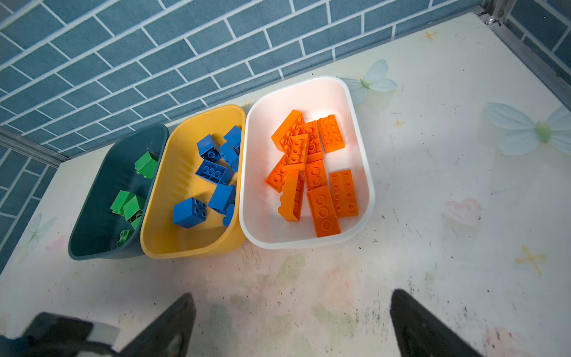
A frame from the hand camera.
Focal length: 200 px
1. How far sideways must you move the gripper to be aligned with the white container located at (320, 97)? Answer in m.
Right by 0.056 meters
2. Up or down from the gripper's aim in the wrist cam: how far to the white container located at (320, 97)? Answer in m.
Up by 0.059 meters
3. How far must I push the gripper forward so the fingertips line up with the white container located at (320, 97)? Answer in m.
Approximately 0.308 meters
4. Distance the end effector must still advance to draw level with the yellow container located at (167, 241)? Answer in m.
Approximately 0.194 meters
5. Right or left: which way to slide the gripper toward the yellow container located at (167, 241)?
Left
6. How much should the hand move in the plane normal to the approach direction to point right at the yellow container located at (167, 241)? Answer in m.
Left by 0.196 meters, down by 0.134 meters
